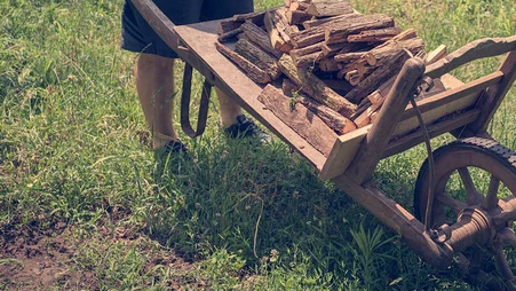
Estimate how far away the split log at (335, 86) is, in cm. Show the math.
Endpoints: (322, 79), (345, 94)
Real size ≈ 12.7 cm
Size in pixels = √((345 - 322)² + (94 - 79)²) = 27 px
Focal length ≈ 750 px
Depth = focal length × real size / size in pixels = 750 × 12.7 / 27 = 352.8 cm
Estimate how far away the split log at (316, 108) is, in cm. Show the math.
Endpoints: (281, 84), (352, 131)
Real size ≈ 36.7 cm
Size in pixels = √((352 - 281)² + (131 - 84)²) = 85 px
Depth = focal length × real size / size in pixels = 750 × 36.7 / 85 = 323.8 cm
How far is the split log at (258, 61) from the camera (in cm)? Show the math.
Endpoints: (236, 41), (280, 75)
Real size ≈ 26.5 cm
Size in pixels = √((280 - 236)² + (75 - 41)²) = 56 px
Depth = focal length × real size / size in pixels = 750 × 26.5 / 56 = 354.9 cm
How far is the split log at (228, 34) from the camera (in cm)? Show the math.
Endpoints: (217, 41), (243, 30)
Real size ≈ 13.8 cm
Size in pixels = √((243 - 217)² + (41 - 30)²) = 28 px
Depth = focal length × real size / size in pixels = 750 × 13.8 / 28 = 369.6 cm
